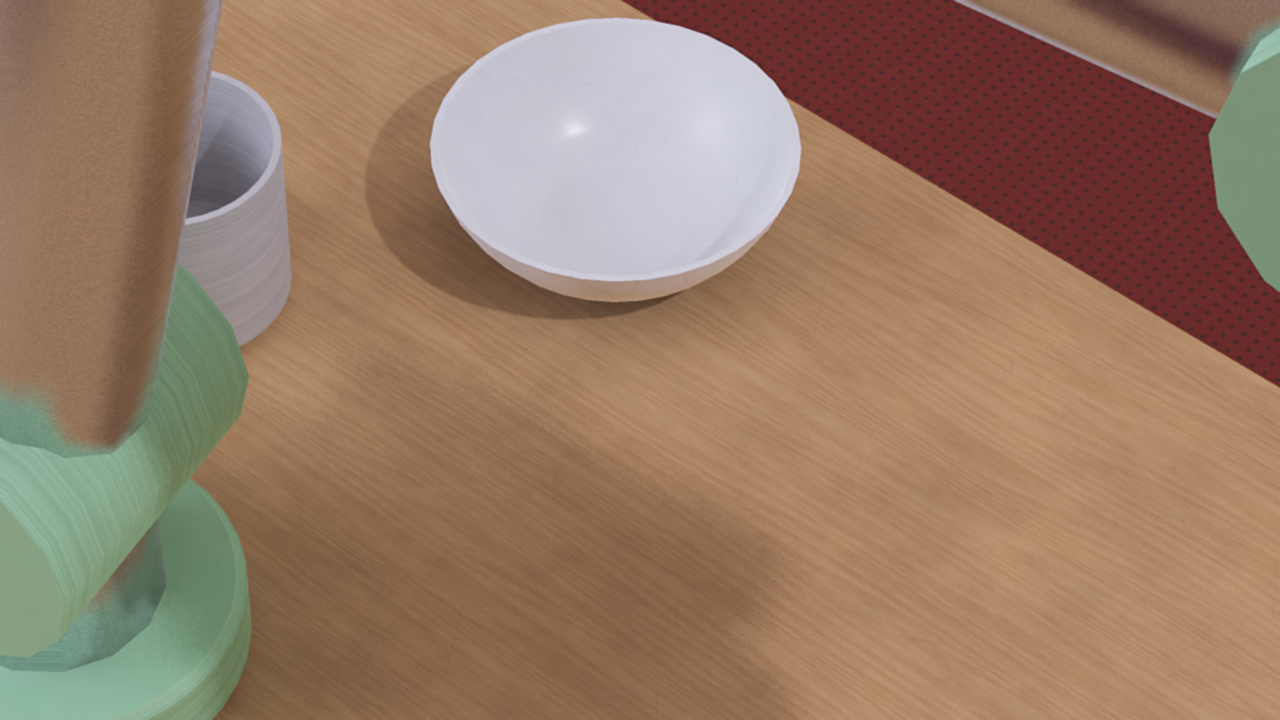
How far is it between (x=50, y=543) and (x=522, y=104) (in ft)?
1.275

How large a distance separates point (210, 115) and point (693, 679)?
1.030 ft

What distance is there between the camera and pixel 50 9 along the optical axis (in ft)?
3.826

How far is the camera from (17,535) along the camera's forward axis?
1343mm

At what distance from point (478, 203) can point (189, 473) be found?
25.1 cm

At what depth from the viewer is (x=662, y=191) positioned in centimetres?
165.7

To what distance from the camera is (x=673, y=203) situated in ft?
5.423

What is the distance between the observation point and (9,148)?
1.223 m

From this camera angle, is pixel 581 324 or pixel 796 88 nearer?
pixel 581 324

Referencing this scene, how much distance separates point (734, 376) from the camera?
1.595 metres

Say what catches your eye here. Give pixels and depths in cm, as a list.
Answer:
- bowl (615, 157): 166.9 cm

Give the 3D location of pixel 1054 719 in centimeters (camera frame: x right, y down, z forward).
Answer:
(15.5, 13.4, 148.3)

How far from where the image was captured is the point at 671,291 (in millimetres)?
1585

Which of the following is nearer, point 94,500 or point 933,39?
point 94,500

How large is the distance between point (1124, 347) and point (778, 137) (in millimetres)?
165

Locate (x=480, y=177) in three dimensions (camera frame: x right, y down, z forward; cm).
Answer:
(-6.6, -7.5, 164.0)

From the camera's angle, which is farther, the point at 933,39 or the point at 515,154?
the point at 933,39

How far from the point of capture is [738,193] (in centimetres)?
164.3
